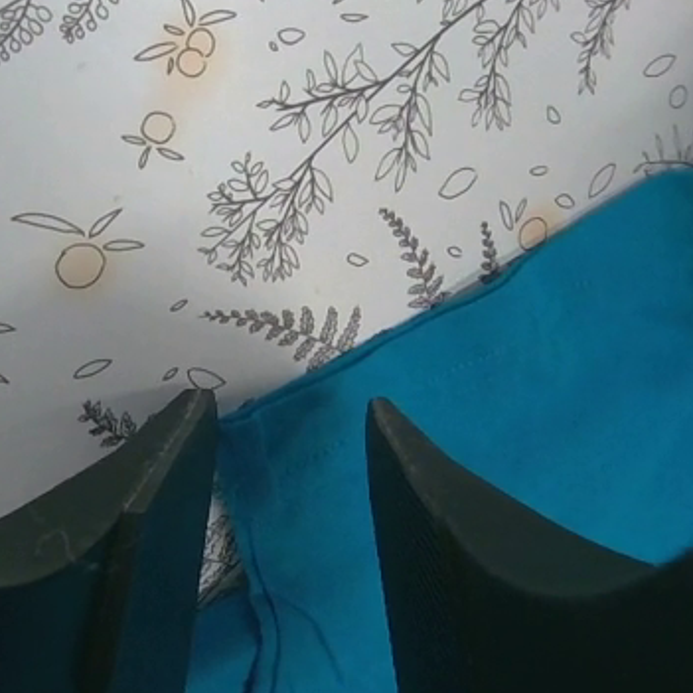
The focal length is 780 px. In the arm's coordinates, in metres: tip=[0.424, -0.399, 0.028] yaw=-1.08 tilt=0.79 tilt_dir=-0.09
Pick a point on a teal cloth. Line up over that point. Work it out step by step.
Teal cloth: at (628, 384)
Going straight down, the gripper lands at: (264, 398)
Gap right in the picture ≈ 0.101 m
Gap up in the picture ≈ -0.011 m
Picture right, in the arm's axes = (cos(yaw), sin(yaw)) = (cos(-1.08), sin(-1.08)) = (0.471, -0.882)
Picture up, in the arm's axes = (-sin(yaw), cos(yaw)) = (0.882, 0.471)
Move = gap right × picture right + gap up × picture up = 0.101 × (0.471, -0.882) + (-0.011) × (0.882, 0.471) = (0.038, -0.094) m
Target = tip + move = (0.424, -0.399) + (0.038, -0.094) = (0.462, -0.493) m
Length of the move = √(0.038² + (-0.094)²) = 0.101 m
Already lined up (within 0.02 m)? 0.101 ≥ 0.02, so no
